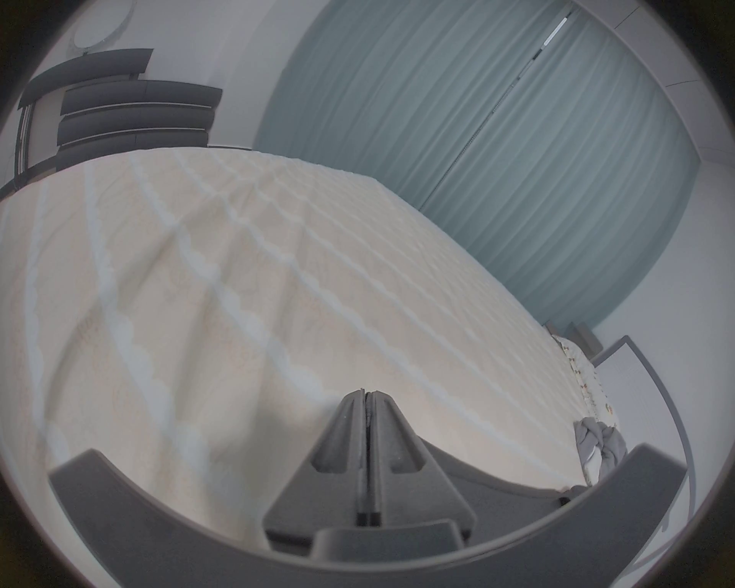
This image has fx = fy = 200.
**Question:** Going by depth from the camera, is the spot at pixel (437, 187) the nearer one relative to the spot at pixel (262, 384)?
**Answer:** nope

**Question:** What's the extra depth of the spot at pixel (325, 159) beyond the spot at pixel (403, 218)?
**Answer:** 0.647 m

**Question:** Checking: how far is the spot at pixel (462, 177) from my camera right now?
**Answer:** 1.013 m

